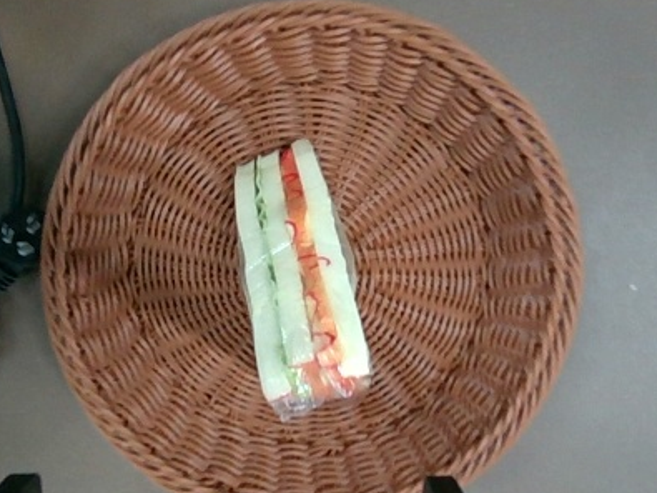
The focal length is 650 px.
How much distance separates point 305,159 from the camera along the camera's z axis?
0.35 metres

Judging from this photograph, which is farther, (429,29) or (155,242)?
(155,242)

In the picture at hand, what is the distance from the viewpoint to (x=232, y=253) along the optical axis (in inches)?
15.19

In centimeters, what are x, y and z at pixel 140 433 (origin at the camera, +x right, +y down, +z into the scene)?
(-11.0, 10.9, 36.5)

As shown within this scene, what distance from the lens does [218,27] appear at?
0.34m

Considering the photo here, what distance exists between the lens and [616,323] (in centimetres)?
41.1

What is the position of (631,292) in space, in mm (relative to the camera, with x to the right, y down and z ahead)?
(186, 29, 409)

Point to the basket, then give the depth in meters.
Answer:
(448, 204), 0.384 meters

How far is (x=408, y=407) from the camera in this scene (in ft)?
1.31

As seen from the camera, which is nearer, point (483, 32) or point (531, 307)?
point (531, 307)

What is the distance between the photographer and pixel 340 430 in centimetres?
40.1

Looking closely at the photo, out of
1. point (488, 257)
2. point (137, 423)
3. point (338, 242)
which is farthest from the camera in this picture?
point (488, 257)

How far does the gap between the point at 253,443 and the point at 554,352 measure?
0.19m

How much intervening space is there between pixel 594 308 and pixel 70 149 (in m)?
0.32

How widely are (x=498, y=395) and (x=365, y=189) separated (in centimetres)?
14.0

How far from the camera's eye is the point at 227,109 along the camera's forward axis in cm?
38.1

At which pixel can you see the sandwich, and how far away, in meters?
(301, 285), 0.306 meters

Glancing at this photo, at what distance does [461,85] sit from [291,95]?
9.7cm

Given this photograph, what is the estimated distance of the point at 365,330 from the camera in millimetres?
388
